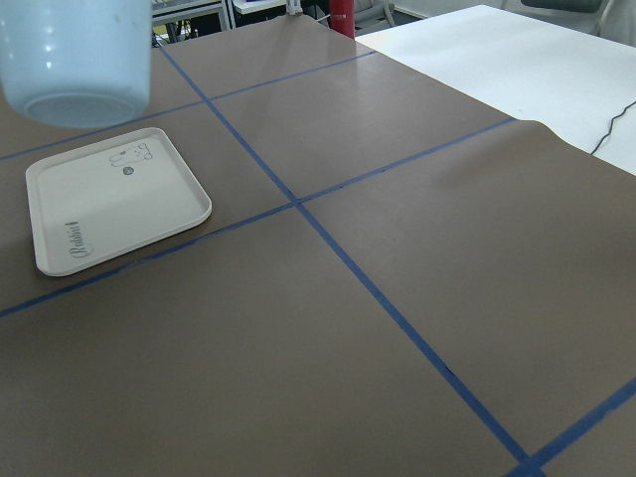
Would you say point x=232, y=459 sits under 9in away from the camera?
No
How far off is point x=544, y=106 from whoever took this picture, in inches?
Looking through the camera, point x=544, y=106 is about 38.9in away.
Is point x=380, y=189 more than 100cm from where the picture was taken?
No
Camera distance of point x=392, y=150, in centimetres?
Point x=392, y=150 has a depth from the camera of 70.4cm.
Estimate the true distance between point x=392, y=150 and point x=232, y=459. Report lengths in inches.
Between point x=392, y=150 and point x=232, y=459, the distance is 19.4in.
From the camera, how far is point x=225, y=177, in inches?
Point x=225, y=177 is at a depth of 27.1in.
